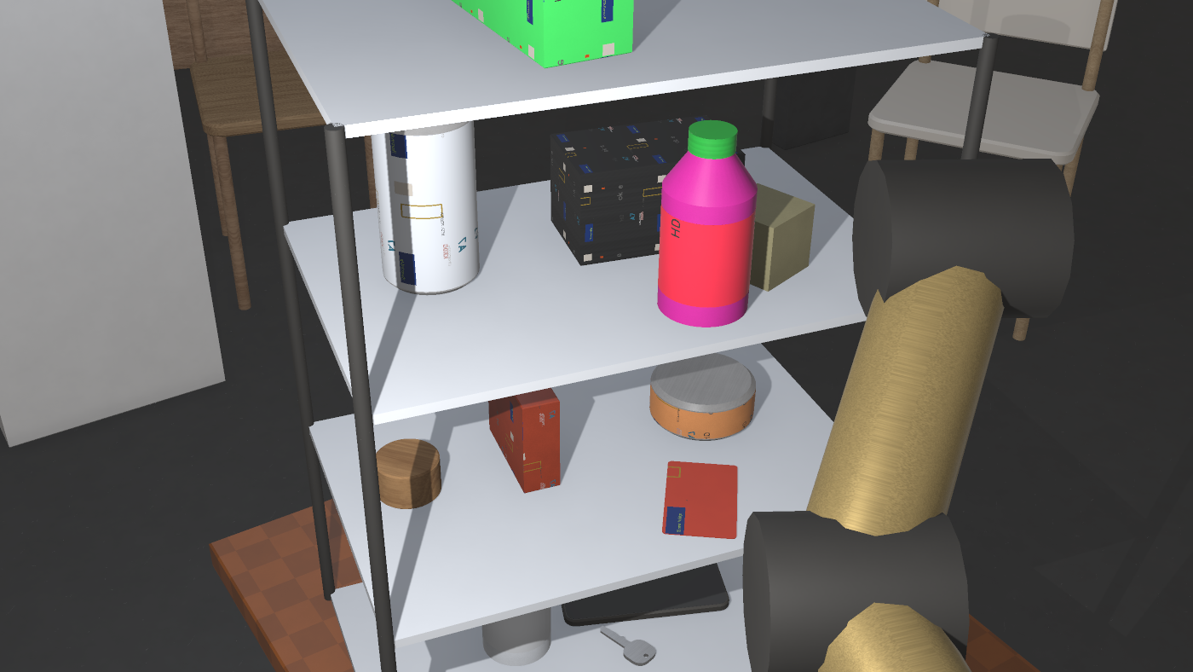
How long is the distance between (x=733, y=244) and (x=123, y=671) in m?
1.661

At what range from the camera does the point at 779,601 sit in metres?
0.560

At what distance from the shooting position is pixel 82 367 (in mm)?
2632

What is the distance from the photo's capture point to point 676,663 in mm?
1103

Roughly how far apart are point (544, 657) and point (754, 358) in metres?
0.311

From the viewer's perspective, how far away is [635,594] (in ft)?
3.806

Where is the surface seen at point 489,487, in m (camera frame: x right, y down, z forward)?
(-0.081, 0.114, 1.009)

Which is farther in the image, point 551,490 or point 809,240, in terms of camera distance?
point 551,490

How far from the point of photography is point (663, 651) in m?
1.115

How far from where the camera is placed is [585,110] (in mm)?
4100

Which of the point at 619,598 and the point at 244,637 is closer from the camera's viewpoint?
the point at 619,598

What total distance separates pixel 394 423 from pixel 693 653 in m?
0.314

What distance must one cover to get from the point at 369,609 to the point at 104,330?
5.502ft

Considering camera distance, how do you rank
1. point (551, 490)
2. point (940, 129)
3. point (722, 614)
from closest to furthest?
point (551, 490), point (722, 614), point (940, 129)

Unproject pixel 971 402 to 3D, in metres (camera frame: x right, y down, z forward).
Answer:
(0.171, 0.030, 0.609)

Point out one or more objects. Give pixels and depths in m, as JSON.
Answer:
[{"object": "box", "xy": [529, 437], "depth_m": 0.976}, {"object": "card", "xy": [700, 500], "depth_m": 0.997}]

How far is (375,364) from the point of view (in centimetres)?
82.1

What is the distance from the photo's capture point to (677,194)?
0.825m
